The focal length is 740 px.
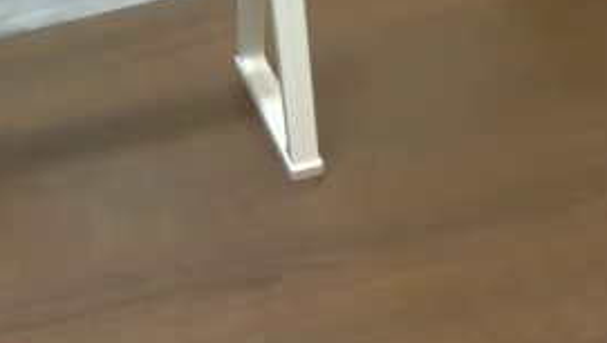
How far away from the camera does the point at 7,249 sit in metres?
0.52

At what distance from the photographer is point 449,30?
72.9 centimetres

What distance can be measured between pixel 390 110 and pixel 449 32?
0.420 ft

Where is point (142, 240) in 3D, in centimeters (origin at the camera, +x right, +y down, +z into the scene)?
(-11.8, 5.1, 53.0)

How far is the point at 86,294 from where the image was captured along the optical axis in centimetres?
49.2

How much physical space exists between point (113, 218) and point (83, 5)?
327 millimetres

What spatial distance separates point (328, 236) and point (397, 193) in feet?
0.22

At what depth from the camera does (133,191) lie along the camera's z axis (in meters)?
0.57

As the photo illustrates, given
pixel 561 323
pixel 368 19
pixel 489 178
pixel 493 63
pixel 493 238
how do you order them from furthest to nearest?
1. pixel 368 19
2. pixel 493 63
3. pixel 489 178
4. pixel 493 238
5. pixel 561 323

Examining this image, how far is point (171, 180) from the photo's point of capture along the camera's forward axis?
0.58 m

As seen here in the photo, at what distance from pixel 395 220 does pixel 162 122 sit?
0.723ft

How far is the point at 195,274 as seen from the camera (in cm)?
50.6

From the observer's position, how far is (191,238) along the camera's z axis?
20.95 inches

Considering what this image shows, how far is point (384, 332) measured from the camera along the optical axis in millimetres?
473

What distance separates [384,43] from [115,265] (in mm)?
343

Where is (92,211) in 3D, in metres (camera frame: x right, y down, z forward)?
(-0.163, 0.031, 0.555)

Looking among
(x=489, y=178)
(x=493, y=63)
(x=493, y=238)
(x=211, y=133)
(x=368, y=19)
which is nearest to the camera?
(x=493, y=238)

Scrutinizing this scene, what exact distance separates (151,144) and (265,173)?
4.10 inches

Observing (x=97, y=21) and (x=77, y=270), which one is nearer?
(x=77, y=270)

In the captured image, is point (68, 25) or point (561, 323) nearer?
point (561, 323)

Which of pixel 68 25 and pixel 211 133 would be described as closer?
pixel 211 133

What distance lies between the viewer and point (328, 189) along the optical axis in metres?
0.57

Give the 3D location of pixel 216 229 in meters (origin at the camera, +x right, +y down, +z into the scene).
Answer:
(-0.065, 0.043, 0.540)
